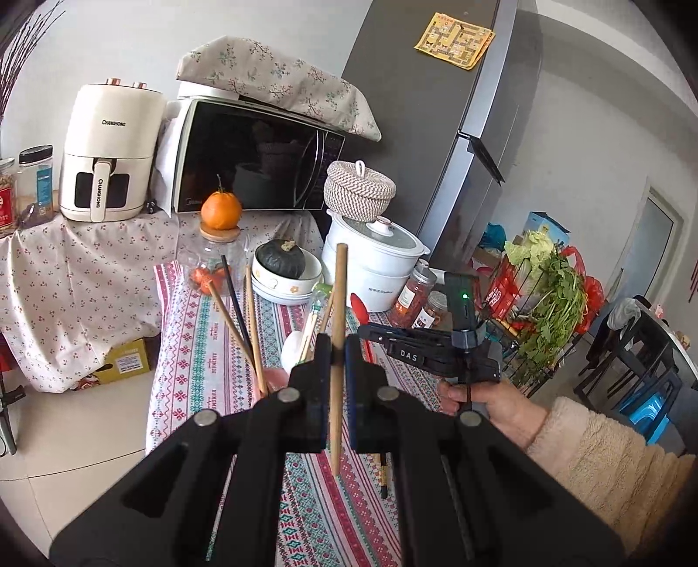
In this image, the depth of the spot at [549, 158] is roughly 1976mm.
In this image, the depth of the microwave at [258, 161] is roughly 564mm.
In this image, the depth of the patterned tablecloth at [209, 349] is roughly 381mm.
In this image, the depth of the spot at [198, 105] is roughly 381mm.
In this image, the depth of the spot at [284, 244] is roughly 532mm.
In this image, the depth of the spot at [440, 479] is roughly 45mm.
